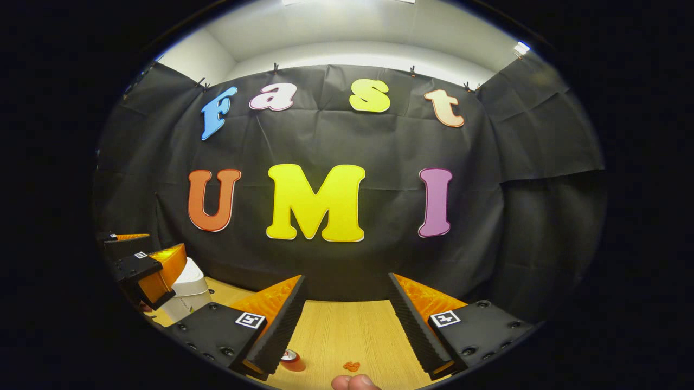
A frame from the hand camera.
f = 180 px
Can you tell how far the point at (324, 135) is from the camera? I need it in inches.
25.6 inches
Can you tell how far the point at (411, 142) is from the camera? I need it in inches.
26.4 inches
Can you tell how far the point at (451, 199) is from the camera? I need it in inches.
25.6 inches
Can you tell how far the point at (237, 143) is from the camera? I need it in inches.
23.8 inches
